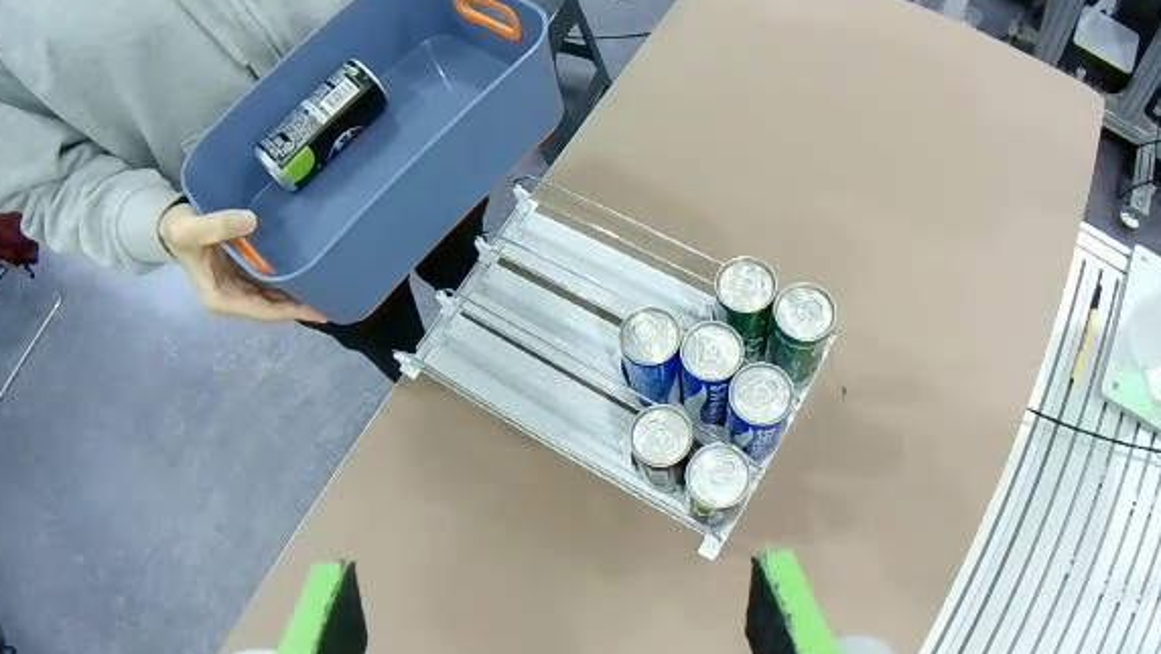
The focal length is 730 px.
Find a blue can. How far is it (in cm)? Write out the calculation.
Position in the image: (650, 332)
Endpoints: (621, 354), (678, 357)
Size in pixels = √((678 − 621)² + (357 − 354)²) = 57 px
Real size ≈ 4.6 cm
Distance = focal length × real size / size in pixels = 730 × 4.6 / 57 = 58.9 cm
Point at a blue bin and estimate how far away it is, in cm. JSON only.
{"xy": [457, 51], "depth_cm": 62.4}
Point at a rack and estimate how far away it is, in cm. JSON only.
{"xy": [520, 342], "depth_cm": 75.7}
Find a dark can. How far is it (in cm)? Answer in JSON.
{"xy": [348, 102], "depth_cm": 56.1}
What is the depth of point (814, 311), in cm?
57.1
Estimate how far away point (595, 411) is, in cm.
71.5
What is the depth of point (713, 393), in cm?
58.7
